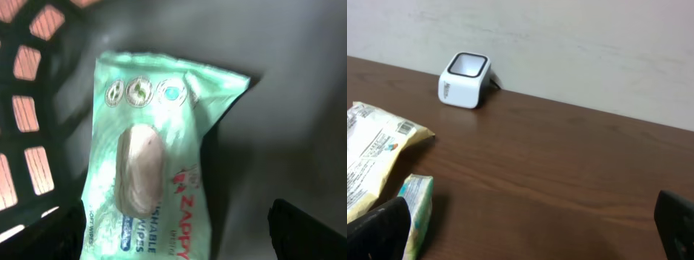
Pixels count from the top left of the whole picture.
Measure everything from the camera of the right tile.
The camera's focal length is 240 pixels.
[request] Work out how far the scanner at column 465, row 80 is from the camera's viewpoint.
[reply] about 0.499 metres
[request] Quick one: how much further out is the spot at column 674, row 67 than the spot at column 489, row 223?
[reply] about 0.233 metres
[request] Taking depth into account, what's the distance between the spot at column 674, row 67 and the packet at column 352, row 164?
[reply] about 0.616 metres
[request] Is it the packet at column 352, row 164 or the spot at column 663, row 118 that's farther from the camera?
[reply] the spot at column 663, row 118
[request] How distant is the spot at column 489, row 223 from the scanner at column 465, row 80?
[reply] about 0.311 metres
